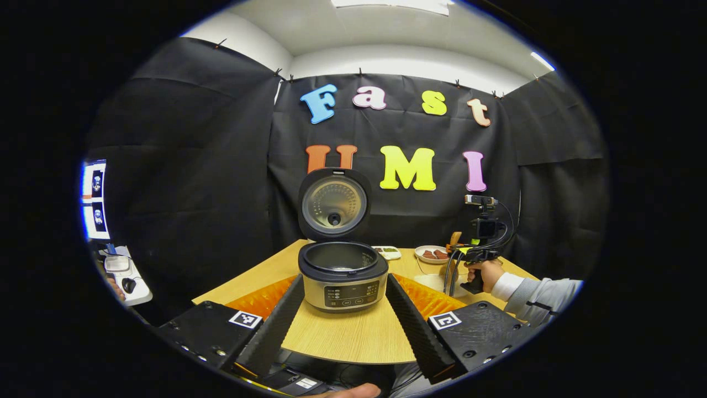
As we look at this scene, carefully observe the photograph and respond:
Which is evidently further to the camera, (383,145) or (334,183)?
(383,145)

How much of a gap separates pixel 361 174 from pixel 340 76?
3.633 feet

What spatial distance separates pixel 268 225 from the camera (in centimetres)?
102.2

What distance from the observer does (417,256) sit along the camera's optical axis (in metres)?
0.729

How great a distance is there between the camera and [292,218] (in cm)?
106.2

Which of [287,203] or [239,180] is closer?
[239,180]

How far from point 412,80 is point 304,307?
156.3 centimetres

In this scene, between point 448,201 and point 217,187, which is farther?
point 448,201

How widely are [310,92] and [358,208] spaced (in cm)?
108.6

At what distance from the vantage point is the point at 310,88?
1019 mm

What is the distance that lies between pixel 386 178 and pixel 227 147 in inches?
37.23

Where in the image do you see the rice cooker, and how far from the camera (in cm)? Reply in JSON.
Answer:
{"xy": [342, 276], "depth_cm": 34.2}

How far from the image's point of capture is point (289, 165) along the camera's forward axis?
102.7 centimetres

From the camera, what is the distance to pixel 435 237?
38.98 inches

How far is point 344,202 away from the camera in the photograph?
52.2cm

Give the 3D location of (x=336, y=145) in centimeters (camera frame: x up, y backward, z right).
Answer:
(39.1, -103.6, -10.7)

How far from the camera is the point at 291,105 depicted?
3.380 ft

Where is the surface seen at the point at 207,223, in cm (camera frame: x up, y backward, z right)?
(-13.0, -65.4, -73.3)
